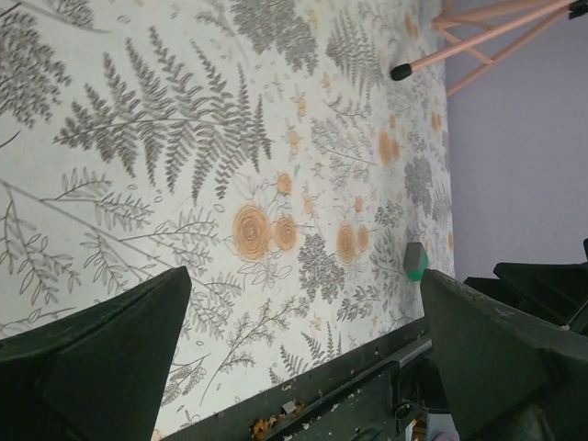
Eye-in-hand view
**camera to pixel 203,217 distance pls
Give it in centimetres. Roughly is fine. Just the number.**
25

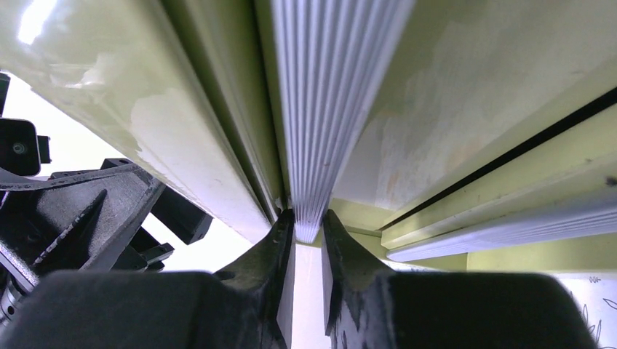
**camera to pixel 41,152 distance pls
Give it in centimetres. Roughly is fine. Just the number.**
24

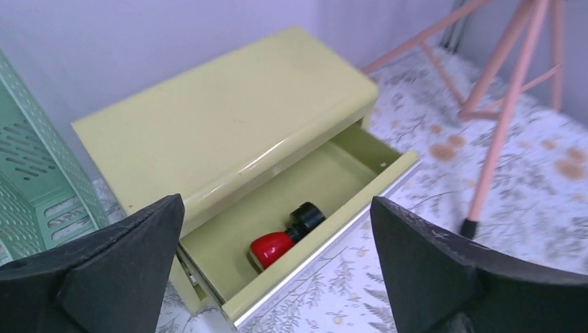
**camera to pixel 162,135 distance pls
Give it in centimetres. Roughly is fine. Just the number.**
31

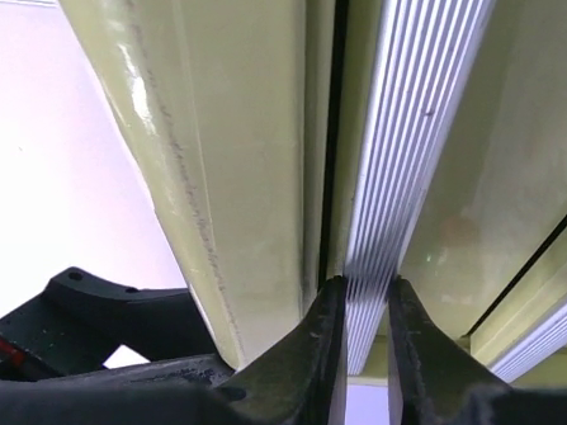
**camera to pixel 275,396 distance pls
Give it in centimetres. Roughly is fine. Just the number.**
8

